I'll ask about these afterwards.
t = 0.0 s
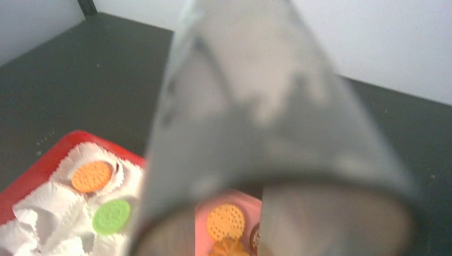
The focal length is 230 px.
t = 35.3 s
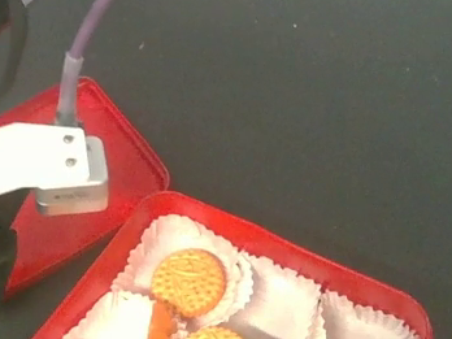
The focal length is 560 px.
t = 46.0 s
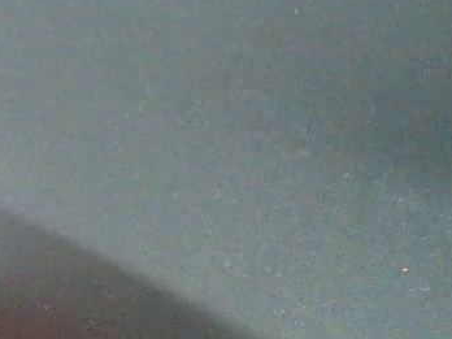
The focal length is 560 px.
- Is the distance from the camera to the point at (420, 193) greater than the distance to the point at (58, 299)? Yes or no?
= no
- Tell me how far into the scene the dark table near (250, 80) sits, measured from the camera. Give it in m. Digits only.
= 0.195
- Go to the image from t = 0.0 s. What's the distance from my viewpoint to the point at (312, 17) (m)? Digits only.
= 0.438
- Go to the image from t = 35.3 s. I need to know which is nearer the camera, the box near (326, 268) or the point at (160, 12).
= box near (326, 268)
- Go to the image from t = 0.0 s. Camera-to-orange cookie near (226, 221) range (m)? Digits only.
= 0.271
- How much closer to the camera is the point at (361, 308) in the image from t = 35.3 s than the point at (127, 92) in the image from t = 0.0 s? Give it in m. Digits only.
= 0.100
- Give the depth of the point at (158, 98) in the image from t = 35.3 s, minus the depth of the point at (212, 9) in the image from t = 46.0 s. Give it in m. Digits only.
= 0.312
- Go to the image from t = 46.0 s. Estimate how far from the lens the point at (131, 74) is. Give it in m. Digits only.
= 0.210
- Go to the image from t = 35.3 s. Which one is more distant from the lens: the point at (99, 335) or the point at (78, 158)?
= point at (99, 335)
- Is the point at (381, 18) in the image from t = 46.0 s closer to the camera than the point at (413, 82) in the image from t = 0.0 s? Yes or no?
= yes
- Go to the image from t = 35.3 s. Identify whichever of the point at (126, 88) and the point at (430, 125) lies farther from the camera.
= point at (126, 88)
